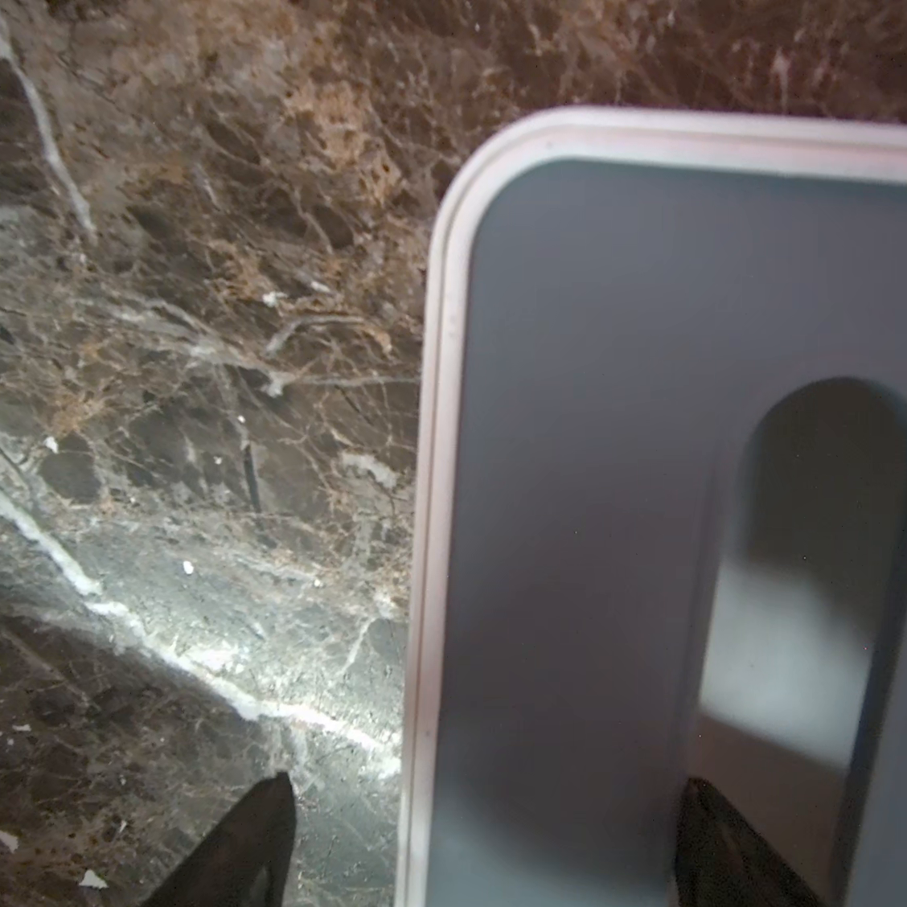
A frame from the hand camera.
Does reaching the grey-lidded box at 796,293 mean moving the hand left or right?
A: right
B: left
A: right
how much further forward from the jaw tips to the grey-lidded box at 796,293
A: 3.8 centimetres
B: 1.8 centimetres
B: 1.8 centimetres
Does pointing the jaws straight at the grey-lidded box at 796,293 require an upward or a downward shift in the gripper camera image?
A: down
B: up
B: up
